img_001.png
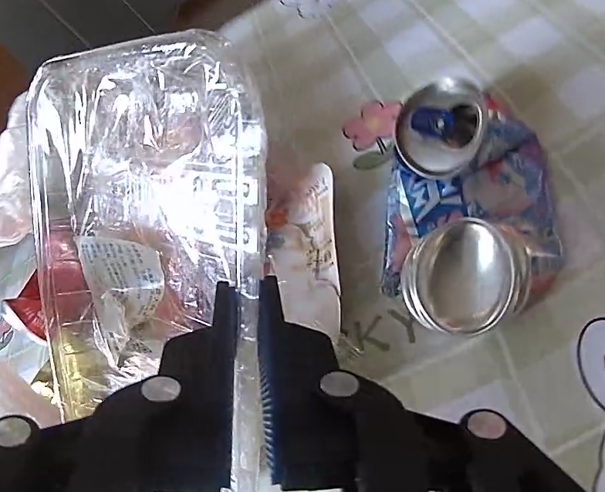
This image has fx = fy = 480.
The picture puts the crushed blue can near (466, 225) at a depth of 0.20 m.
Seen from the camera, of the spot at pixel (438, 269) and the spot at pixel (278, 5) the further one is the spot at pixel (278, 5).
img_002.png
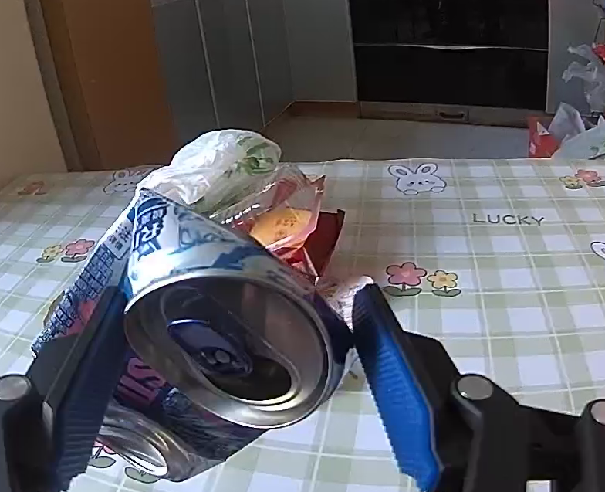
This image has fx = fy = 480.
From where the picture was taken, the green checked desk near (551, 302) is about 0.42 m away.
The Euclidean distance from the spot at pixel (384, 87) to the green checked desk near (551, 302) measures 1.89 m.
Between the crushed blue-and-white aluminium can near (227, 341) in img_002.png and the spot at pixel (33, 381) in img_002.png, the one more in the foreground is the spot at pixel (33, 381) in img_002.png.
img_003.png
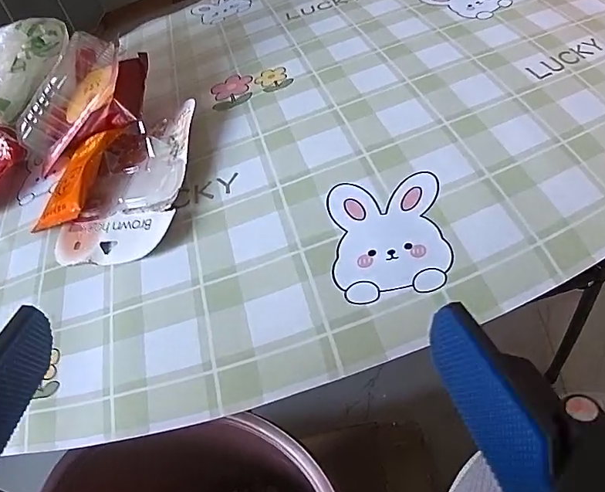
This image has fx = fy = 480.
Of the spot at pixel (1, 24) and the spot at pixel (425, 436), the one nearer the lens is the spot at pixel (425, 436).
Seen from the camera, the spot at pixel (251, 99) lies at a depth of 0.41 m.
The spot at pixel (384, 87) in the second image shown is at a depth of 2.13 m.
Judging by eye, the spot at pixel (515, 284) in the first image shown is 0.18 m from the camera.
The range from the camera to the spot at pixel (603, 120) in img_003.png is 0.29 m.
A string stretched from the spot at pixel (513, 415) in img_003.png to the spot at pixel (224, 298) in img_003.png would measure 0.23 m.
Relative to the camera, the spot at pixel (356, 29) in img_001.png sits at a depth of 0.36 m.
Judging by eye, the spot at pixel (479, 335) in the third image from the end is 0.20 m from the camera.
